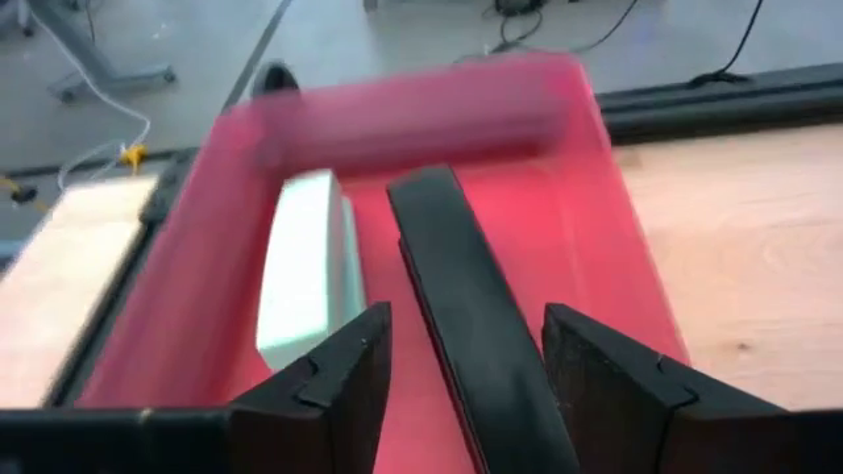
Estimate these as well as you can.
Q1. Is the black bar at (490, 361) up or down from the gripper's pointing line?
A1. down

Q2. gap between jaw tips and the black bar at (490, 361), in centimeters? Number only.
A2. 3.5

